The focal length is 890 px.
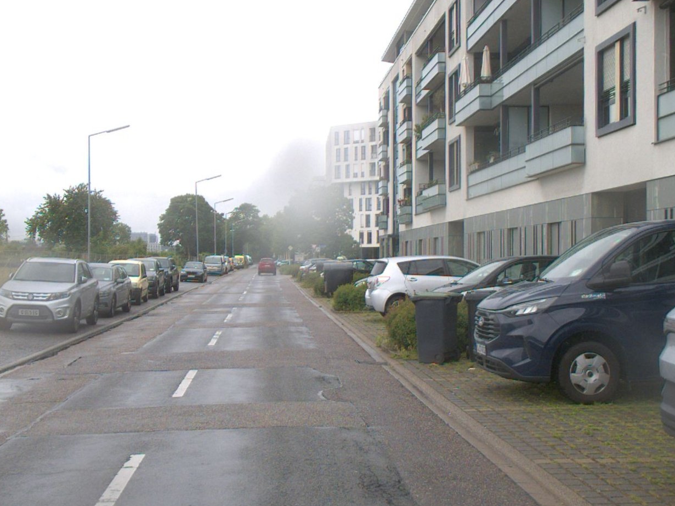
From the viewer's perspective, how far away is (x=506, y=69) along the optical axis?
39.1 meters

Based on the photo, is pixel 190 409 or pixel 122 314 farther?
pixel 122 314

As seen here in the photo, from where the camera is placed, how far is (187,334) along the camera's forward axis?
19.6 meters

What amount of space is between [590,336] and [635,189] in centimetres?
1830

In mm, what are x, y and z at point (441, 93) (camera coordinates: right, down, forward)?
(6441, -9493, 55758)

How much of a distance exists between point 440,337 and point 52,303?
9.53 m

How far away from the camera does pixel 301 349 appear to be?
1568cm

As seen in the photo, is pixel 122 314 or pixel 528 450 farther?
pixel 122 314

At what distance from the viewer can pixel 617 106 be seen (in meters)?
25.9

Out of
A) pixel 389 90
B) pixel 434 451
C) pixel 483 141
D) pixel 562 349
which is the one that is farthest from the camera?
pixel 389 90

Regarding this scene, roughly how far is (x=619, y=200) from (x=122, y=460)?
2295cm

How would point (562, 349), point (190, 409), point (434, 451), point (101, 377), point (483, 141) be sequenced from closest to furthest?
point (434, 451) < point (190, 409) < point (562, 349) < point (101, 377) < point (483, 141)

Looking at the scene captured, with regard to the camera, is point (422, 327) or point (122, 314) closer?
point (422, 327)

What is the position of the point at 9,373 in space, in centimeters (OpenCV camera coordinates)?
(-502, 176, 1327)

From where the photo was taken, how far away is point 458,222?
4968cm

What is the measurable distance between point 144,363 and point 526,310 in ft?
21.7

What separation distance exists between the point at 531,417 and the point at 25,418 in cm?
530

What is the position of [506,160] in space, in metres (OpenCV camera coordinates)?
(7.14, -3.72, 37.94)

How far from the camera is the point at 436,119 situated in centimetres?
5023

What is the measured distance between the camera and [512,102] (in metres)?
38.4

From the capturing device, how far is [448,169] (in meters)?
49.4

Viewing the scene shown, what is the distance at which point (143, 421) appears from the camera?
28.4 feet

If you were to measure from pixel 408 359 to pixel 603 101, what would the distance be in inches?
621
